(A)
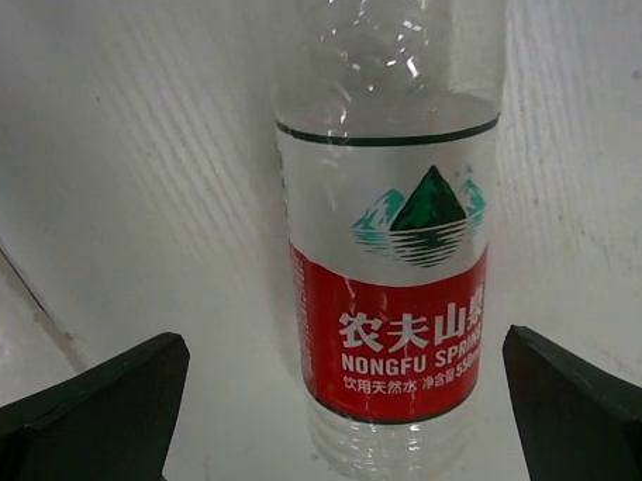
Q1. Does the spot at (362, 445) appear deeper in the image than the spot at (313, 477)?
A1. no

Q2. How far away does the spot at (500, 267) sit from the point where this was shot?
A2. Approximately 217 millimetres.

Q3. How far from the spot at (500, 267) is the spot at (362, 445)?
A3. I get 89 millimetres.

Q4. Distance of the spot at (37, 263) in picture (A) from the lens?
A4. The spot at (37, 263) in picture (A) sits about 221 millimetres away.

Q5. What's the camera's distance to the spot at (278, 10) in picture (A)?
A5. That's 181 millimetres.

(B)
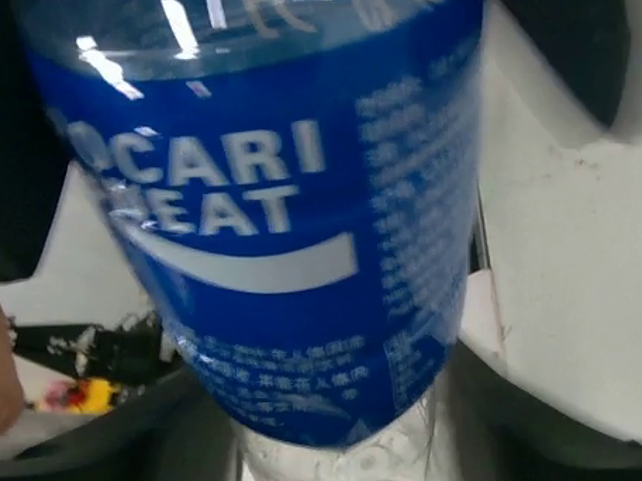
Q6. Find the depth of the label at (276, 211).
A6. The depth is 67 millimetres.

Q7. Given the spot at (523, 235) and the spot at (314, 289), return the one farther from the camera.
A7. I think the spot at (523, 235).

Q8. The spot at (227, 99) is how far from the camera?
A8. Around 61 millimetres.

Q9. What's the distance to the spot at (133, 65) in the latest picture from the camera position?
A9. About 64 millimetres.

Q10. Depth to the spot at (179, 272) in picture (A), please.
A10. It's 222 millimetres away.

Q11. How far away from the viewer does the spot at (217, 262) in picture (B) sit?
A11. Close to 71 millimetres.

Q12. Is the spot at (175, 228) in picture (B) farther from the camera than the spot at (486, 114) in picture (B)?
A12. no

